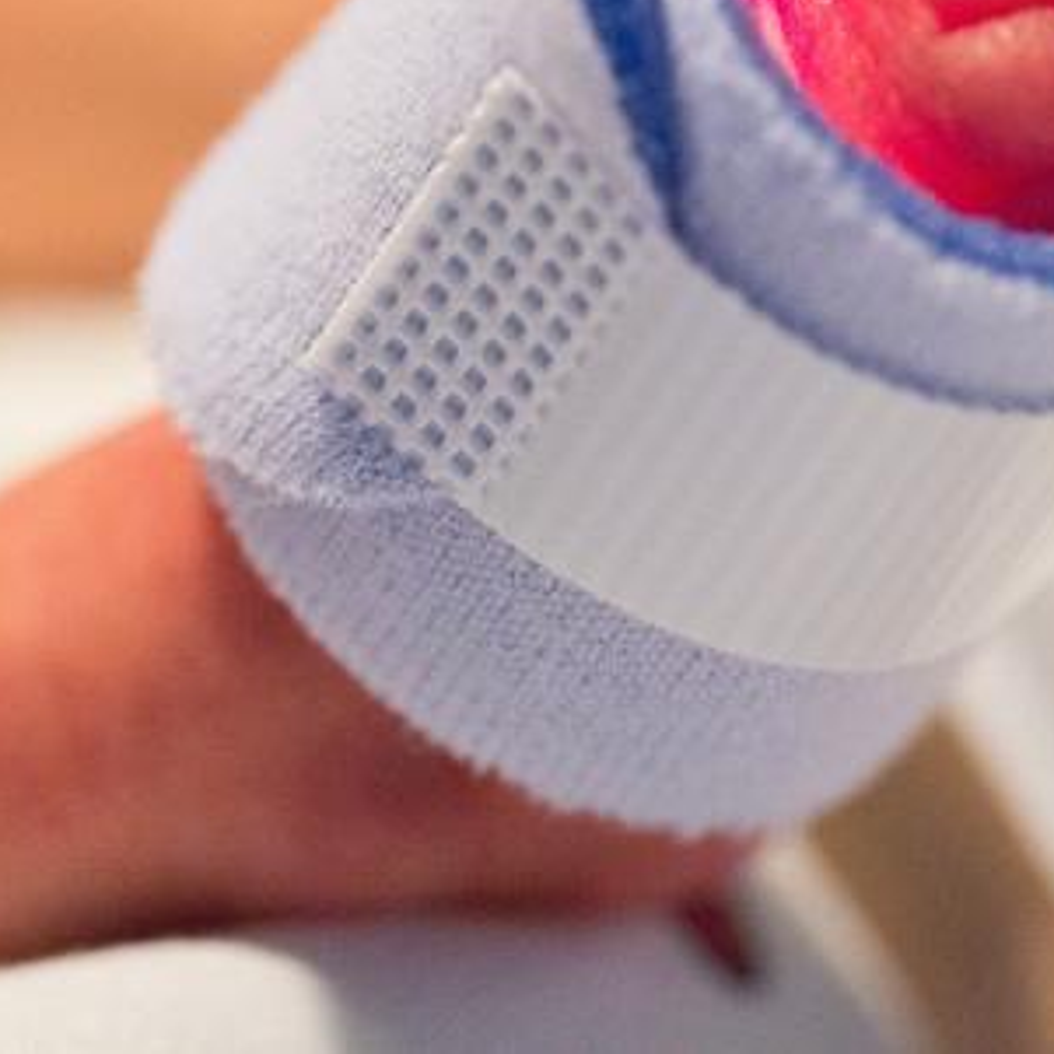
Q1. For my lab report, what is the width of the white medical tape (millimetres)?
A1. 14 millimetres

Q2. The white medical tape is how far from the camera?
Options: 202 millimetres | 102 millimetres | 144 millimetres
A2. 202 millimetres

Q3. Estimate the distance between the camera and the white fabric wrap.
Options: 1419 millimetres | 737 millimetres | 383 millimetres | 199 millimetres
A3. 199 millimetres

